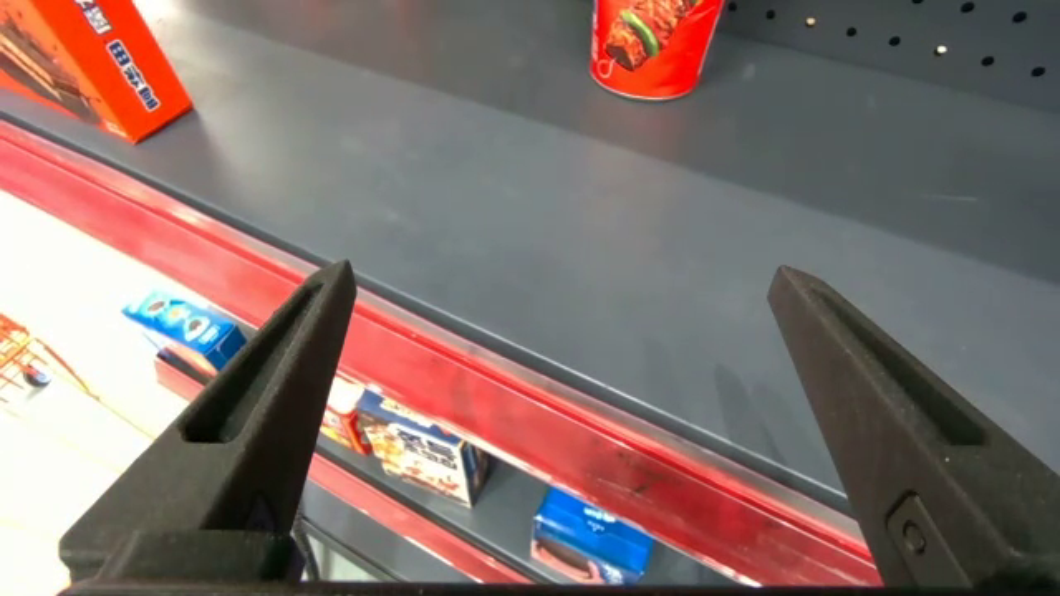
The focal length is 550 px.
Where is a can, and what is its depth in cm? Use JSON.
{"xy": [653, 33], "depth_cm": 30.8}
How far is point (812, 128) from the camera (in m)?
0.32
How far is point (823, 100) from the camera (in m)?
0.34
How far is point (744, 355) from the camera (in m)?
0.23
